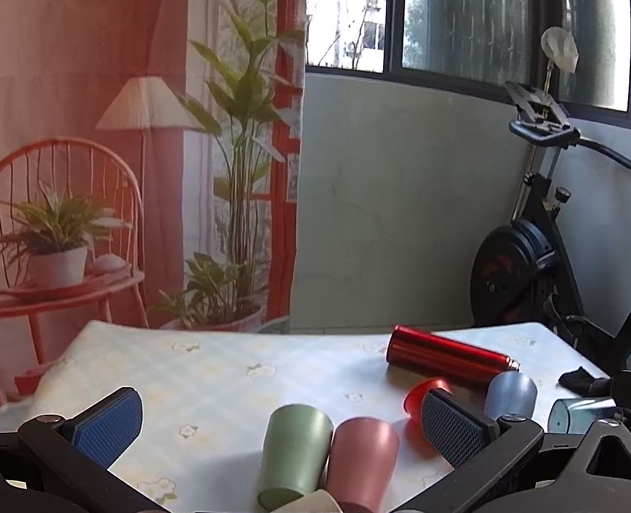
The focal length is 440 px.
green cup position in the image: <296, 457>
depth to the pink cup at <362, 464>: 36.6 cm
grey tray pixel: Not found
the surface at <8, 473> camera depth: 7.3 cm
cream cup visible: Yep
